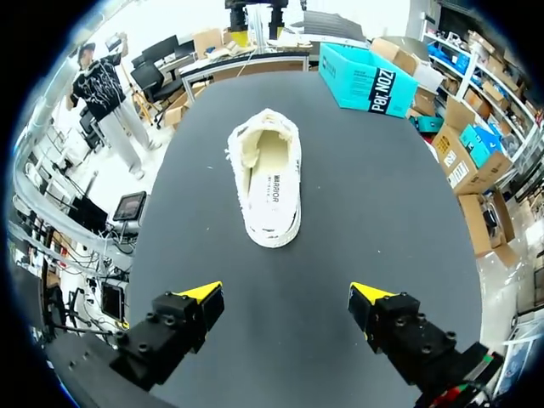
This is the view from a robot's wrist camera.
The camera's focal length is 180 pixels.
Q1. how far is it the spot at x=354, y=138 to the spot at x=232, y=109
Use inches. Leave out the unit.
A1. 12.9

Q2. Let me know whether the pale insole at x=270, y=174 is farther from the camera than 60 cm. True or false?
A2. false

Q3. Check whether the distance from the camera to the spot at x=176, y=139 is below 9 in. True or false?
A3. false

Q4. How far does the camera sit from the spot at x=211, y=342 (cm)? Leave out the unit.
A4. 18.3

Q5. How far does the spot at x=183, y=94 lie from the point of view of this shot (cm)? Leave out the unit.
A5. 147.4

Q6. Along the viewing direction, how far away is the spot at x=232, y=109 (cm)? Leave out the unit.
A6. 41.5

